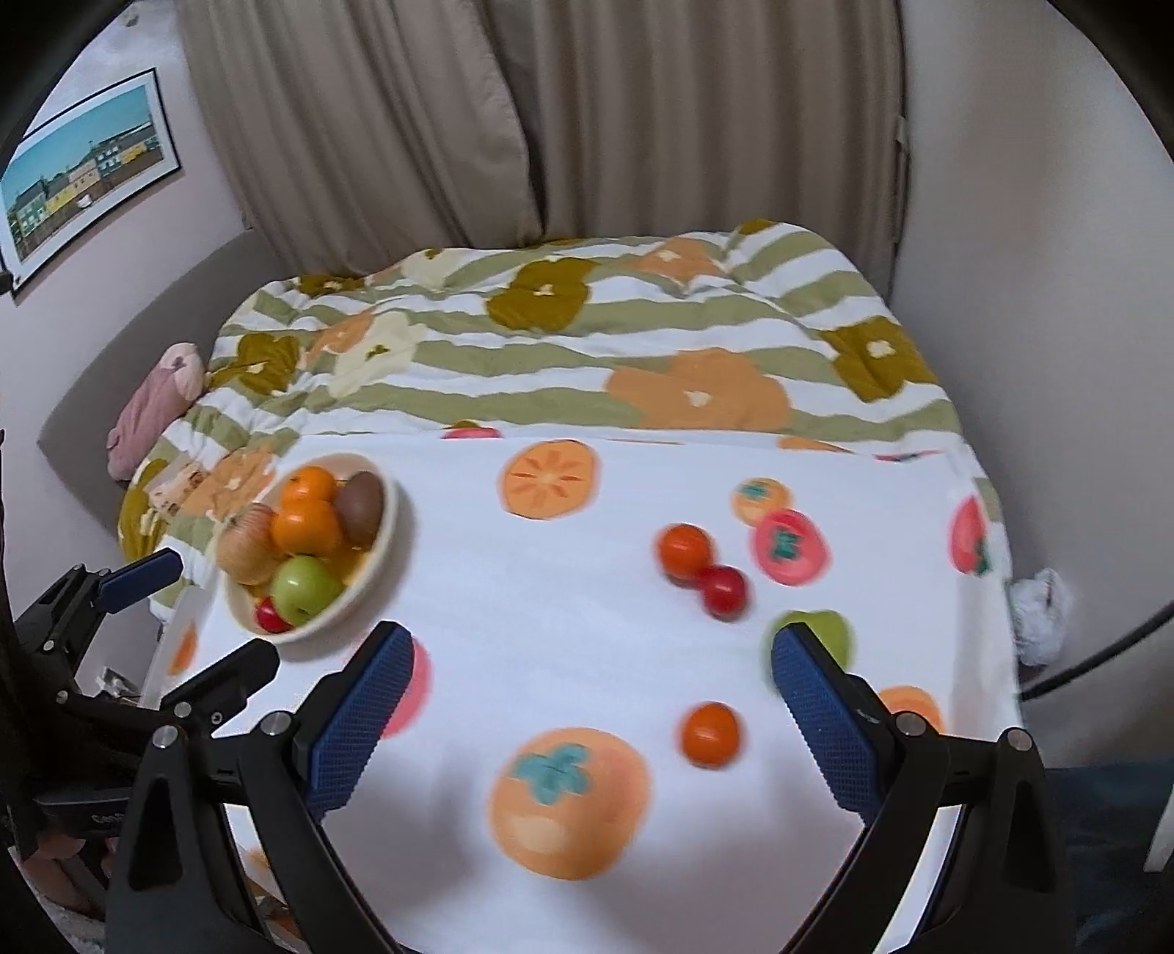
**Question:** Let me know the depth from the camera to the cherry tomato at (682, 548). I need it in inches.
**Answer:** It's roughly 11.0 in from the lens.

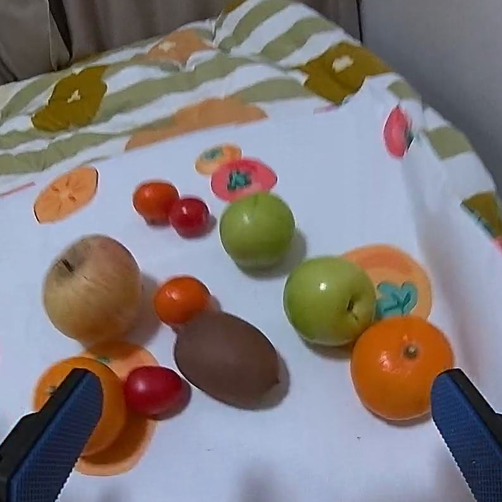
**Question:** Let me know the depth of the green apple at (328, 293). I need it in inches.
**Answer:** It's roughly 8.3 in from the lens.

